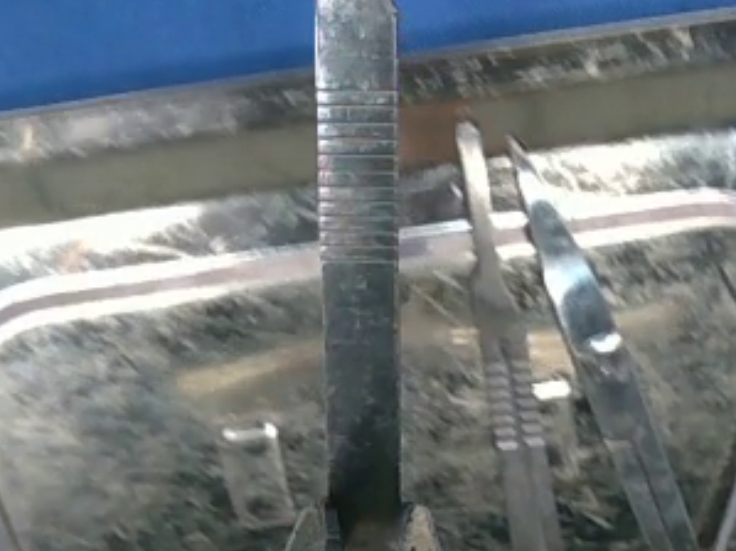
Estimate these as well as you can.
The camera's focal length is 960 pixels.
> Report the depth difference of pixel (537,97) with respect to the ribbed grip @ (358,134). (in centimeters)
It's 4.5 centimetres farther away.
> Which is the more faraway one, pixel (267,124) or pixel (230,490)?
Pixel (230,490) is further.
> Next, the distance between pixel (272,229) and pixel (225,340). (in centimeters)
The distance is about 2.5 centimetres.
